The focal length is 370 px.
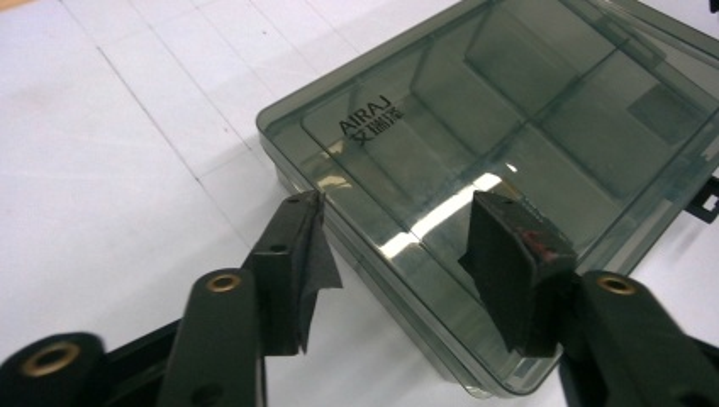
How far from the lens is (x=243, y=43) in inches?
8.63

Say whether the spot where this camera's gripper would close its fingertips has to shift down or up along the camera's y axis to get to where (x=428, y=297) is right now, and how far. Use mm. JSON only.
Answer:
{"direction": "down", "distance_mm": 25}

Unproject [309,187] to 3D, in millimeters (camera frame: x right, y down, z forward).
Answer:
(-19, -6, 141)

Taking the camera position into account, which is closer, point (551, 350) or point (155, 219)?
point (551, 350)

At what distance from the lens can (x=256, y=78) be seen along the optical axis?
0.689ft

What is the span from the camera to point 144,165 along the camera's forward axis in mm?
181

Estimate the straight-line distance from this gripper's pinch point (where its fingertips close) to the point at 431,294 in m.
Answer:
0.032

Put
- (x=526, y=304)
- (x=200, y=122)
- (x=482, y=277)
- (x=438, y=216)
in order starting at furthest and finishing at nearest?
(x=200, y=122) → (x=438, y=216) → (x=482, y=277) → (x=526, y=304)

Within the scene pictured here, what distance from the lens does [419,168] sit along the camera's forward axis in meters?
0.152

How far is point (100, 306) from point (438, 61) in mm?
187

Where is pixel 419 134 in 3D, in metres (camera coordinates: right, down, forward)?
(0.026, -0.030, 0.159)

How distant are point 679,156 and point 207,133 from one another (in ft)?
0.764

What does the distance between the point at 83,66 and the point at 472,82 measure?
0.207 metres

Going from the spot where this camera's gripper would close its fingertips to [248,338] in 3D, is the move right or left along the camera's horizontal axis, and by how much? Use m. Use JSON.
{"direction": "left", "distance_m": 0.027}

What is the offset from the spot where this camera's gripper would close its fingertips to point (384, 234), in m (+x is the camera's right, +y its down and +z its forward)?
(-0.001, 0.004, 0.023)

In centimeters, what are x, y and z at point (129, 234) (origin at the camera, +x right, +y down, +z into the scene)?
(-10.5, 1.4, 16.7)

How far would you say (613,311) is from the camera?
0.197 ft

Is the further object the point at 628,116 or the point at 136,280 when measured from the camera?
the point at 628,116

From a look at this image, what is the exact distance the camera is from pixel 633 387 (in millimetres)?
48

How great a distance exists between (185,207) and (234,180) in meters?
0.026

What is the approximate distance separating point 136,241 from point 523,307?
0.532 ft

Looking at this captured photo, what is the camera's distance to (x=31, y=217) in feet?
0.539

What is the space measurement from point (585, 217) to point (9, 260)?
0.248 metres

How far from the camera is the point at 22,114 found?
0.184 metres

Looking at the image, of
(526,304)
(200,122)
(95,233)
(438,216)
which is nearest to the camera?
(526,304)

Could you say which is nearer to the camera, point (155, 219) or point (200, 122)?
point (155, 219)

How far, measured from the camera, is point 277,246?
7.6 centimetres
